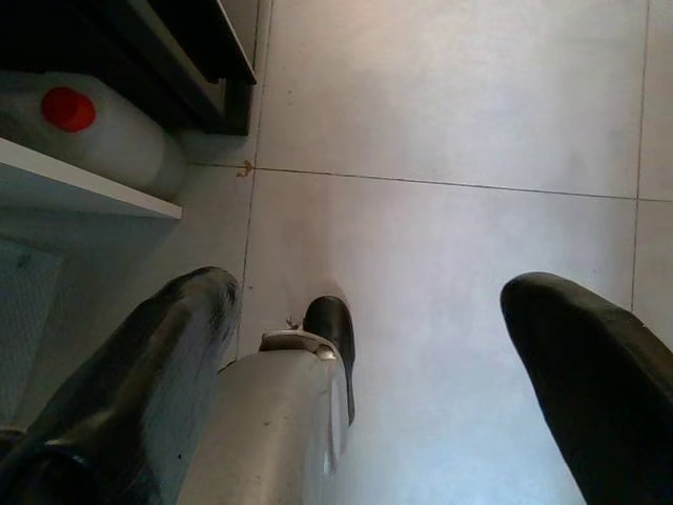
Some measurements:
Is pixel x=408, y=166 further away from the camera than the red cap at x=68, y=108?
Yes.
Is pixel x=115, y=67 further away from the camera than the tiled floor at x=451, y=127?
No.
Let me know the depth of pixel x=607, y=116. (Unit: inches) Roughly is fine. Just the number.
25
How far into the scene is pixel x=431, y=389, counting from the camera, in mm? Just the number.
634
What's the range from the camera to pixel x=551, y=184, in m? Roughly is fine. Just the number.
0.64
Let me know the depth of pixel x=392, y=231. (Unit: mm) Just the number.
644
